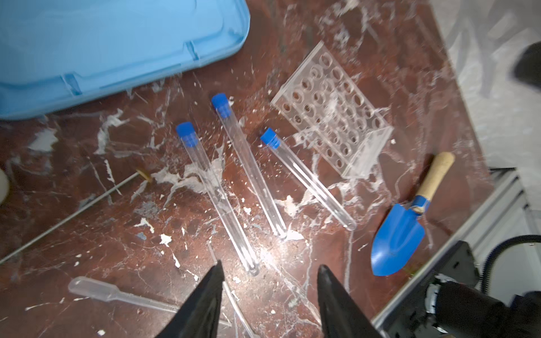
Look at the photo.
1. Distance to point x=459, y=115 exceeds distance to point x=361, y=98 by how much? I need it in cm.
Depth difference is 7.2 cm.
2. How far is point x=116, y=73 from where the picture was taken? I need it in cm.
It's about 17.1 cm away.
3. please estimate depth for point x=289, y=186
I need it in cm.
The camera is 22.5 cm from point x=289, y=186.
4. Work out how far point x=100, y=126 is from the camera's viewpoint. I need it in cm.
It's 17.0 cm away.
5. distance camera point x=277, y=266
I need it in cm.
That's 21.5 cm.
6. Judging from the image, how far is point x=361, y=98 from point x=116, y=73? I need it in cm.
28.5 cm
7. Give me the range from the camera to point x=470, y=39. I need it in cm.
About 36.3 cm.
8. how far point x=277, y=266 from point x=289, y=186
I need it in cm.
It comes to 8.5 cm.
